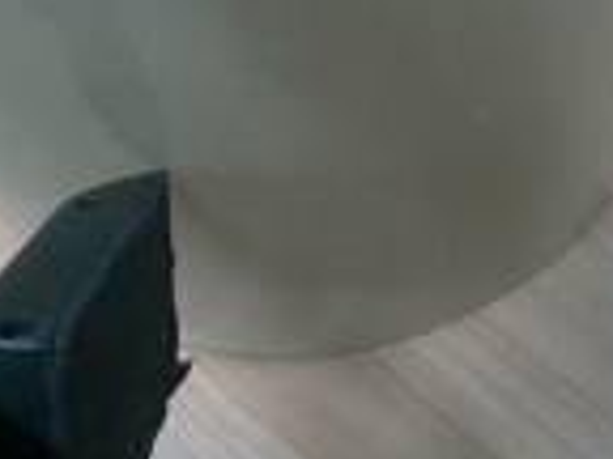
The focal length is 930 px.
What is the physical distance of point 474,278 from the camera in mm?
148

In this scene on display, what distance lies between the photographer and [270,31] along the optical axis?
0.320ft

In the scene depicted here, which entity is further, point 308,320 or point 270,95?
point 308,320

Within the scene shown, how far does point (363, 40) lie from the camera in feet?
0.334

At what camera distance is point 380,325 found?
150 millimetres

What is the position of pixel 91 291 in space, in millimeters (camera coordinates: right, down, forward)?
(-17, 5, 75)

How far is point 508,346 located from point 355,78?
0.215 feet

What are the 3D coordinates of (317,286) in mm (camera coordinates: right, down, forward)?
(2, 9, 140)

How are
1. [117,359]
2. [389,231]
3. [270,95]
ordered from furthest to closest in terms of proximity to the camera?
[389,231] > [270,95] > [117,359]

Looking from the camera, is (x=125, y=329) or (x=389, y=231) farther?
(x=389, y=231)

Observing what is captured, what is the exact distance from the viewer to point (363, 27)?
10.0 centimetres

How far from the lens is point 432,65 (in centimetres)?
10.8

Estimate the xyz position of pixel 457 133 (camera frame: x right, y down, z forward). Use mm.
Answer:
(20, -13, 120)

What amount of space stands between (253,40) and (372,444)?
0.075 meters

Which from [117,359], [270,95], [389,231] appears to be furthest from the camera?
[389,231]

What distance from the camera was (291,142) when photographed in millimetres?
113

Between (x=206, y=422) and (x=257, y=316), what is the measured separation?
22 millimetres

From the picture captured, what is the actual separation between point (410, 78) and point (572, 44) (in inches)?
0.98

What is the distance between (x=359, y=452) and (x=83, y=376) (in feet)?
0.273

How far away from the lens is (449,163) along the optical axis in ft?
0.407

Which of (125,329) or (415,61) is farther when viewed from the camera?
(415,61)

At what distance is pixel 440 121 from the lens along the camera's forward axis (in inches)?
4.60
